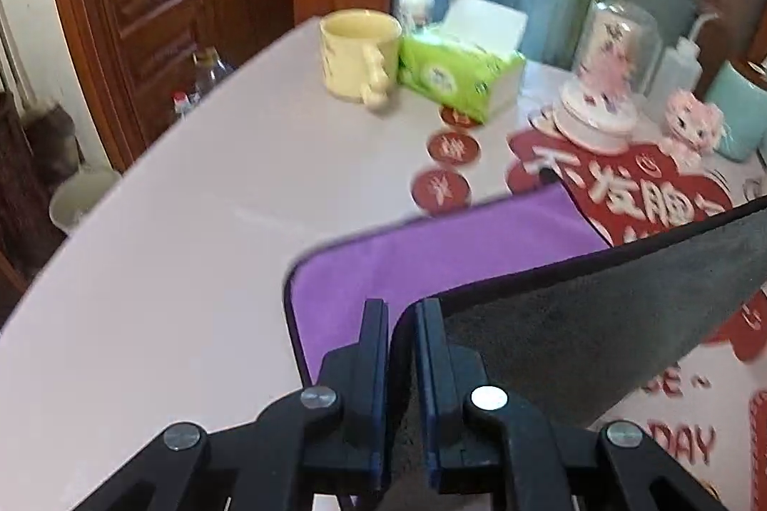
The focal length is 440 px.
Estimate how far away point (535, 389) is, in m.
0.139
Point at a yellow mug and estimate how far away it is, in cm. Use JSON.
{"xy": [361, 66], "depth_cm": 46.7}
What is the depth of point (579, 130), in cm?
48.0
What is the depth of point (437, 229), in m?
0.376
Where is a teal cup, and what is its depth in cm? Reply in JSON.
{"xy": [746, 109], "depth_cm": 45.7}
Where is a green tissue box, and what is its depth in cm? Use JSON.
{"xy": [460, 75], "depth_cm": 47.9}
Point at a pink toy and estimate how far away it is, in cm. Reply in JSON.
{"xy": [692, 125], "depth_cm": 46.4}
